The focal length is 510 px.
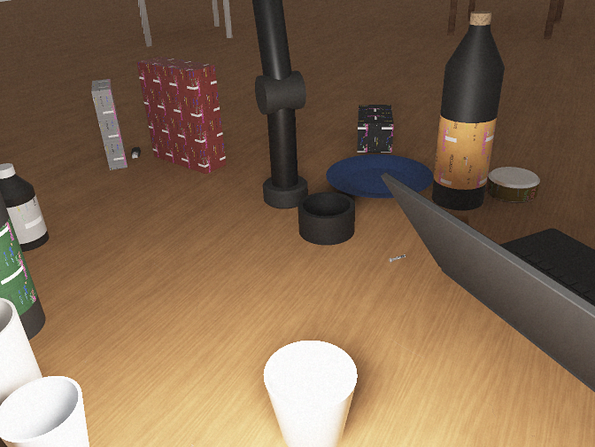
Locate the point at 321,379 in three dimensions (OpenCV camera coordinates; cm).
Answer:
(2.5, 15.7, 52.0)

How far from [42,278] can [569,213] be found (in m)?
0.847

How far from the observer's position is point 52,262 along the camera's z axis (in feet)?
2.604

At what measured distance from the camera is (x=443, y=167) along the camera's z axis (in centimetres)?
87.2

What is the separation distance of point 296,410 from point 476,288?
31.3cm

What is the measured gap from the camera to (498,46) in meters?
2.003

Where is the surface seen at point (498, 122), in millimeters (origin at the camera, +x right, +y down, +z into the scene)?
(488, -244, 1262)

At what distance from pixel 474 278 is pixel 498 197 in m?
0.345

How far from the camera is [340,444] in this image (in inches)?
19.55

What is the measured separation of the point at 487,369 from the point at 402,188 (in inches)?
8.69

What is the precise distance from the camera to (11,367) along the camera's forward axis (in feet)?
1.645

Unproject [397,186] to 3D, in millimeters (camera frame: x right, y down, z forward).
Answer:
(115, -42, 592)

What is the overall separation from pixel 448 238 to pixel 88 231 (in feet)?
1.999

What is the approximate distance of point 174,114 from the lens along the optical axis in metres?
1.050

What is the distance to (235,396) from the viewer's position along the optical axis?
551 mm

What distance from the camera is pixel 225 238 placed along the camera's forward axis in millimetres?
840

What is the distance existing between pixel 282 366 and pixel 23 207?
1.762 feet

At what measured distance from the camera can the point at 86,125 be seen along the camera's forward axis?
1385 millimetres
